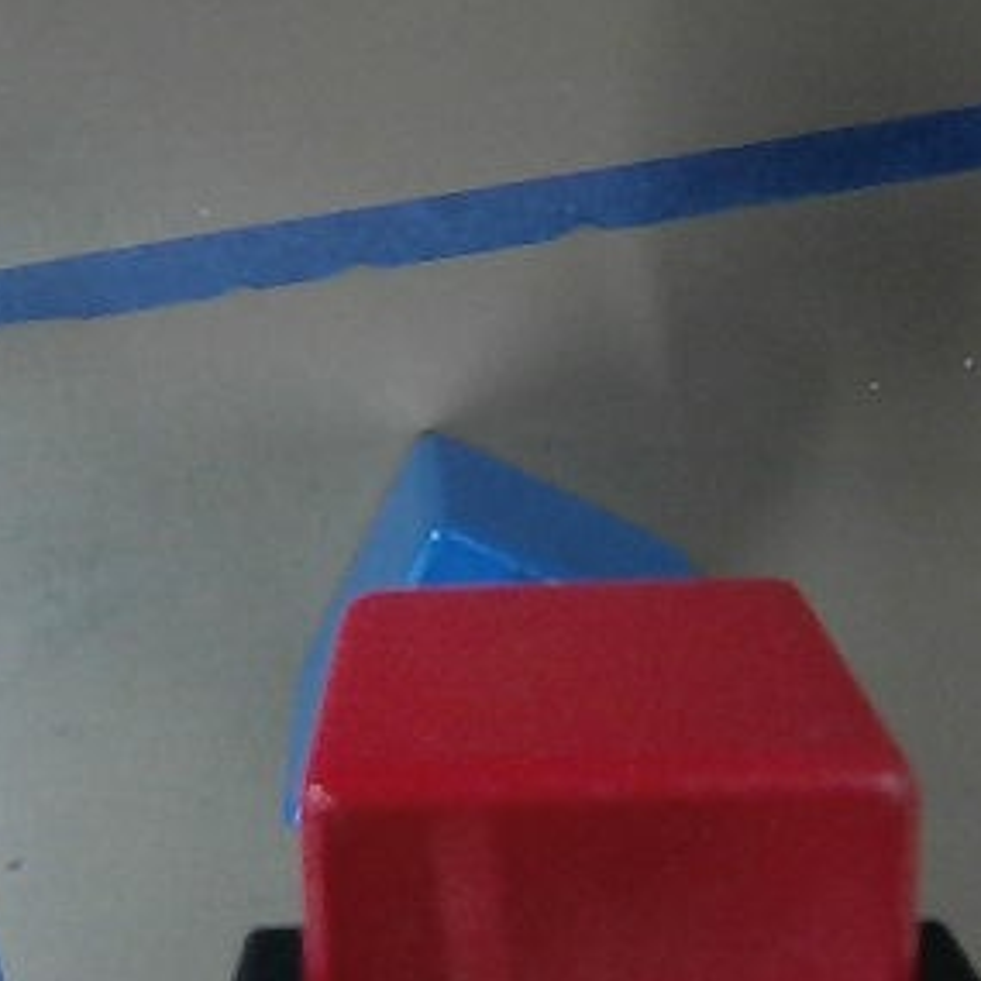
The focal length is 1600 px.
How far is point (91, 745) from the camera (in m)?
0.268
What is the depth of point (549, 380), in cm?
25.6
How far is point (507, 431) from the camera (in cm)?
25.8
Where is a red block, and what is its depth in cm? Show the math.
Pixel: (610, 838)
Opposite edges: (308, 920), (913, 920)
Apparent size = 913 - 308 = 605 px
Physical size ~ 4.9 cm
Distance from the camera = focal length * physical size / apparent size = 1600 * 4.9 / 605 = 13.0 cm
